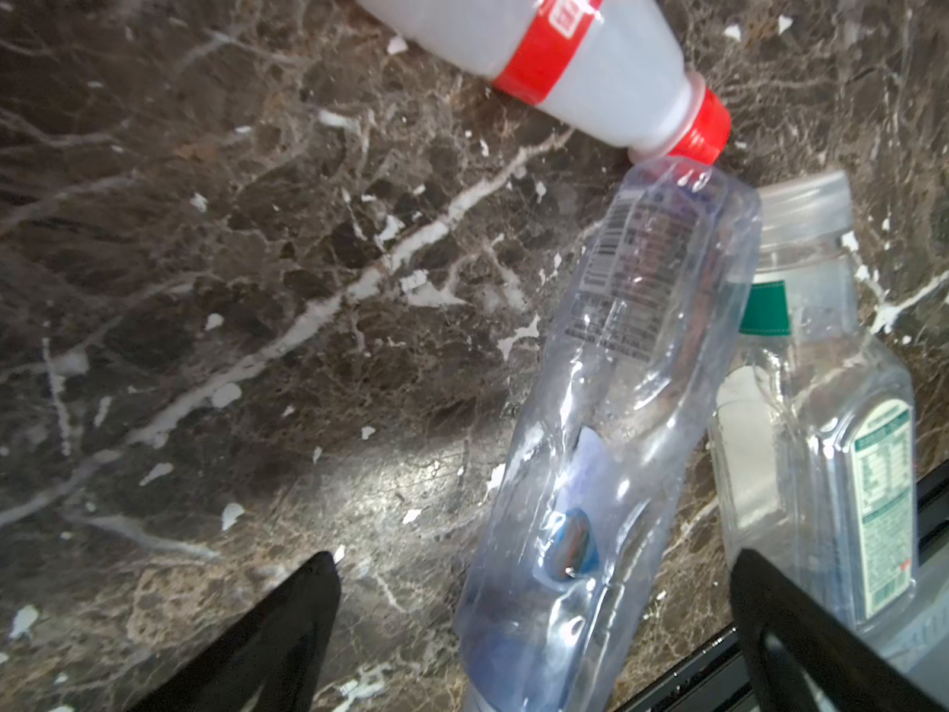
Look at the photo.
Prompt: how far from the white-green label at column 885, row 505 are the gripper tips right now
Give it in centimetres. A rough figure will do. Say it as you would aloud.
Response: Thirteen centimetres

